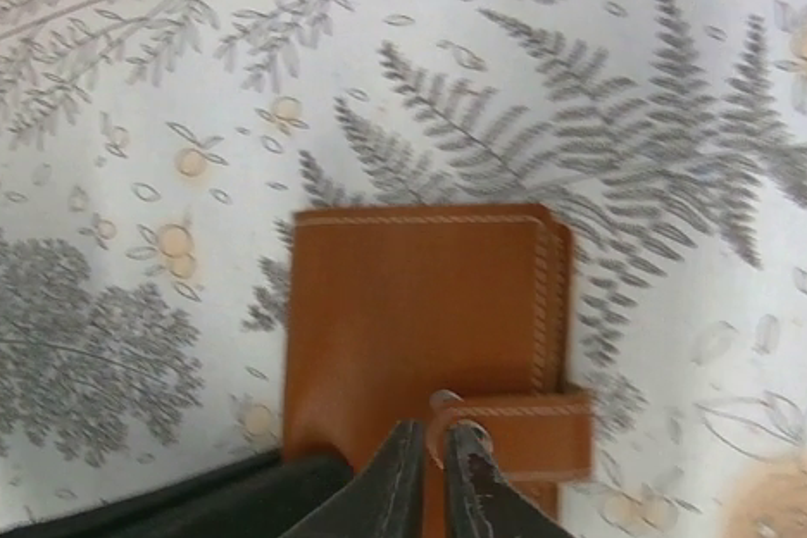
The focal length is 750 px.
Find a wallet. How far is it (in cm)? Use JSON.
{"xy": [431, 285], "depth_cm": 18.8}
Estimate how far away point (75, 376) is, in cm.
23.6
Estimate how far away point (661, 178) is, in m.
0.190
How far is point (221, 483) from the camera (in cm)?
19.2
